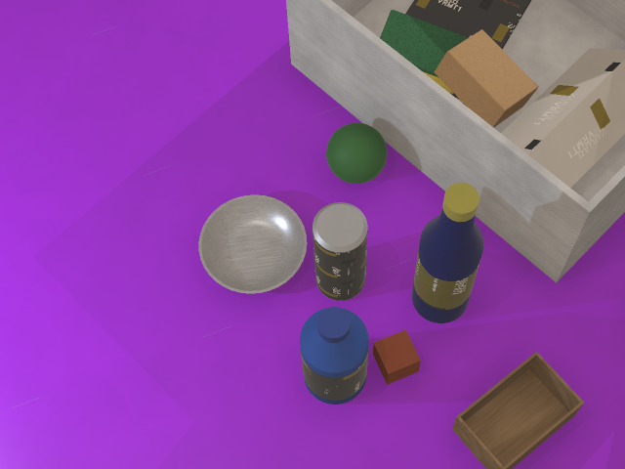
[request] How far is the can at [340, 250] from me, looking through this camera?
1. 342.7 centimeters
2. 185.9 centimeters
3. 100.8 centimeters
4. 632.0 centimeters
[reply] 3
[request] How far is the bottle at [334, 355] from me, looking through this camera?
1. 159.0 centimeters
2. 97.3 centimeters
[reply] 2
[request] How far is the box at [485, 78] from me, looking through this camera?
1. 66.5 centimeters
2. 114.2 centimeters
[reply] 2
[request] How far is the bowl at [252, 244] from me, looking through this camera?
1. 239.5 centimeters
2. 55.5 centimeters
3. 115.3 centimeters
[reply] 3
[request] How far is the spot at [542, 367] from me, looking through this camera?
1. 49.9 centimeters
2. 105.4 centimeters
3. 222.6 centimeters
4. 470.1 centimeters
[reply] 2
